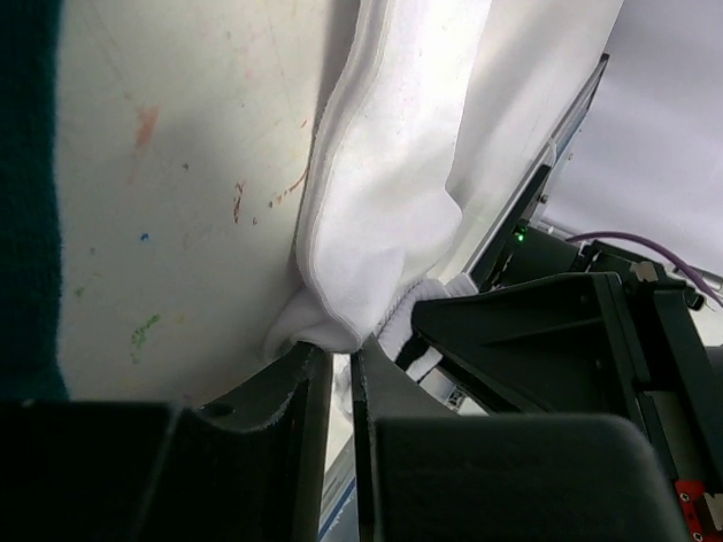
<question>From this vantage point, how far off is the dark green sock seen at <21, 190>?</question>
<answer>Looks like 1.8 in.</answer>
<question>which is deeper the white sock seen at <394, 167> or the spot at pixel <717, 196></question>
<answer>The spot at pixel <717, 196>, by depth.</answer>
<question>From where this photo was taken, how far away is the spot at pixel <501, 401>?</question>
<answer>The depth is 7.4 in.</answer>
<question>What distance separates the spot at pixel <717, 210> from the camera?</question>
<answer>It's 22.8 in away.</answer>
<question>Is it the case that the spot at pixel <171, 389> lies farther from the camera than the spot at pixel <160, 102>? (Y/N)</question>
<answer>Y</answer>
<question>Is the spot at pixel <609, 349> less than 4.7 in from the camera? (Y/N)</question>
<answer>N</answer>
